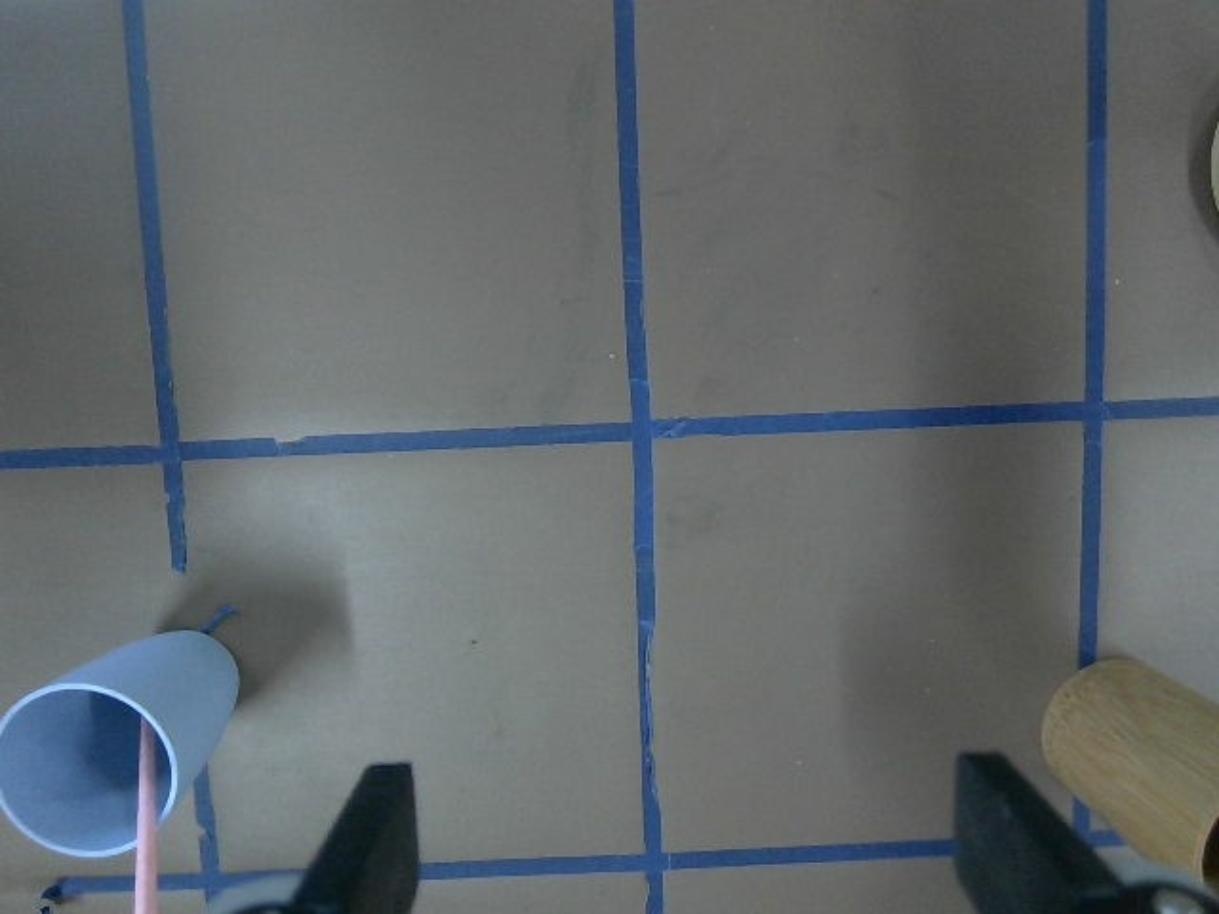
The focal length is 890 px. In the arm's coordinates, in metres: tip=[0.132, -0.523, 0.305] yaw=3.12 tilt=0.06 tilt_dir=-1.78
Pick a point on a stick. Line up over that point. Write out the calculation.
Stick: at (141, 838)
Where the gripper would land: (631, 535)
Error right in the image ≈ -0.208 m
Error up in the image ≈ -0.108 m
Image right, in the arm's axes = (cos(yaw), sin(yaw)) = (cos(3.12), sin(3.12)) = (-1.000, 0.022)
Image up, in the arm's axes = (-sin(yaw), cos(yaw)) = (-0.022, -1.000)
Move = error right · image right + error up · image up = -0.208 · (-1.000, 0.022) + (-0.108) · (-0.022, -1.000) = (0.210, 0.103) m
New position = tip + move = (0.132, -0.523) + (0.210, 0.103) = (0.342, -0.420) m
Length of the move = √(0.210² + 0.103²) = 0.234 m
Lined up before the move (within 0.02 m)? 0.234 ≥ 0.02, so no
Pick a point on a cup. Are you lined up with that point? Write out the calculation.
Cup: at (183, 686)
Where the gripper would land: (631, 535)
Error right in the image ≈ -0.211 m
Error up in the image ≈ -0.059 m
Image right, in the arm's axes = (cos(yaw), sin(yaw)) = (cos(3.12), sin(3.12)) = (-1.000, 0.022)
Image up, in the arm's axes = (-sin(yaw), cos(yaw)) = (-0.022, -1.000)
Move = error right · image right + error up · image up = -0.211 · (-1.000, 0.022) + (-0.059) · (-0.022, -1.000) = (0.212, 0.054) m
New position = tip + move = (0.132, -0.523) + (0.212, 0.054) = (0.344, -0.469) m
Length of the move = √(0.212² + 0.054²) = 0.219 m
Lined up (within 0.02 m)? 0.219 ≥ 0.02, so no
